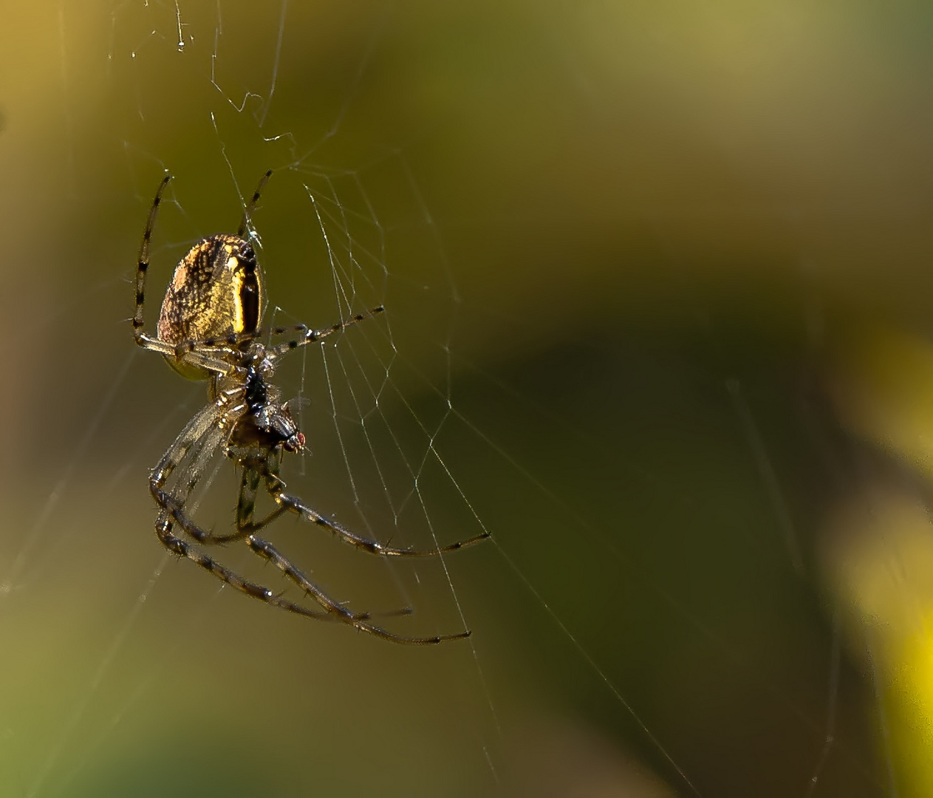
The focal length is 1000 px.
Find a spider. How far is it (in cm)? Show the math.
Position in the image: (241, 417)
Edge pixels: (166, 177), (304, 614)
Span in the image = √((304 − 166)² + (614 − 177)²) = 458 px
True span ≈ 1.3 cm
Distance = focal length × true span / span in the image = 1000 × 1.3 / 458 = 2.8 cm
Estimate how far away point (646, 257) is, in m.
0.03
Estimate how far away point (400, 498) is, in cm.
3.5
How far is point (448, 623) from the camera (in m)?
0.03
